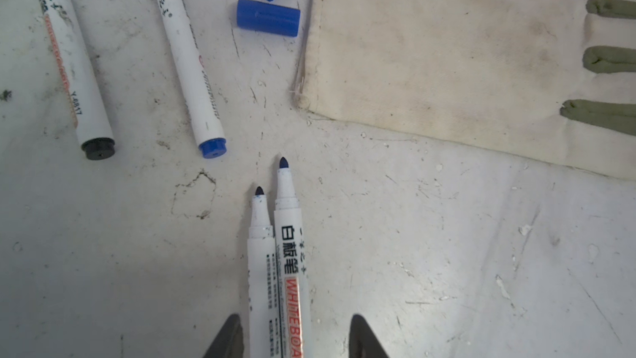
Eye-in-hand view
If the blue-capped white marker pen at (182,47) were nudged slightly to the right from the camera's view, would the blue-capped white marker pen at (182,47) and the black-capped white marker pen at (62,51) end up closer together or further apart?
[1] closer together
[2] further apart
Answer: 2
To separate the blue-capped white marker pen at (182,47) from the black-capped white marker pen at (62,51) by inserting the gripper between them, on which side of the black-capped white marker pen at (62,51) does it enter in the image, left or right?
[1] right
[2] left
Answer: 1
